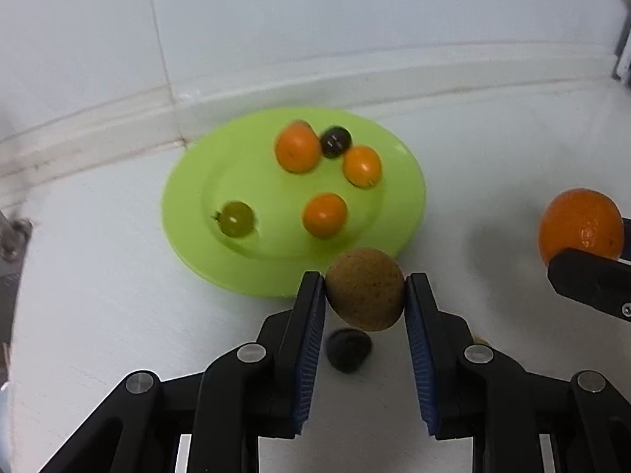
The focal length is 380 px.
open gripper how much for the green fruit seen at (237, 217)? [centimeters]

2.9 cm

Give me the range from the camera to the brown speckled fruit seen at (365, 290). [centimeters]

10.9 cm

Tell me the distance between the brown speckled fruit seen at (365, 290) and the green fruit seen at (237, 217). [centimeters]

18.1 cm

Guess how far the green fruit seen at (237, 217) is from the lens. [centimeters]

26.4 cm

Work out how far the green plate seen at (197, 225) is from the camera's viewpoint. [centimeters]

27.0 cm

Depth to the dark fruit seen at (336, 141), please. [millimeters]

333 mm

